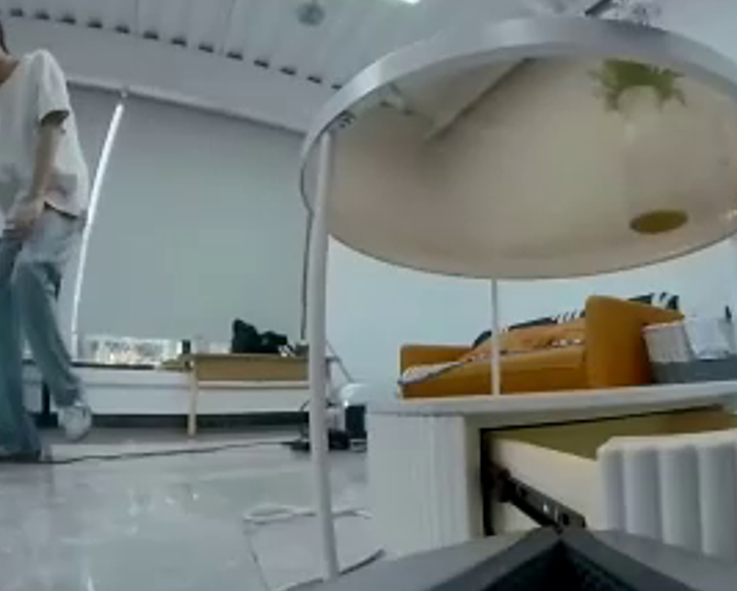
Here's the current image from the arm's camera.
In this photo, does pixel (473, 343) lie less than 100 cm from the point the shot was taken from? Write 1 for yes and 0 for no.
0
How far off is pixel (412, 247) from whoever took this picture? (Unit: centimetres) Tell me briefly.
Estimated at 58 cm.
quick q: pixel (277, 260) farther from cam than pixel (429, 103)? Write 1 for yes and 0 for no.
1
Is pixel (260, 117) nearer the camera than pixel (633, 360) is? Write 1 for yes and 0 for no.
0
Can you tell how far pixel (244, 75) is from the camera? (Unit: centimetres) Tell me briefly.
About 366 cm from the camera.
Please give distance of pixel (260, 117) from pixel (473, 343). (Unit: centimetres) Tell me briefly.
Straight line: 262 cm.
